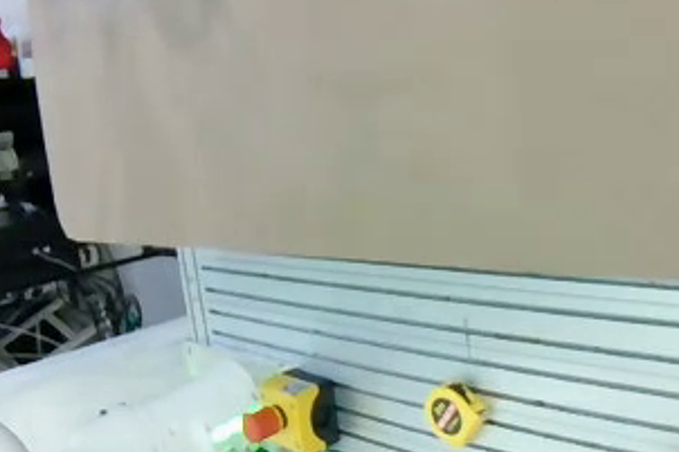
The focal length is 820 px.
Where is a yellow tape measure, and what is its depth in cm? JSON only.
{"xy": [453, 410], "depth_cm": 77.8}
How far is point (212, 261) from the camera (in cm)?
104.9
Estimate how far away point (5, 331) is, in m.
3.207
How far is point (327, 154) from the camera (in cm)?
63.5
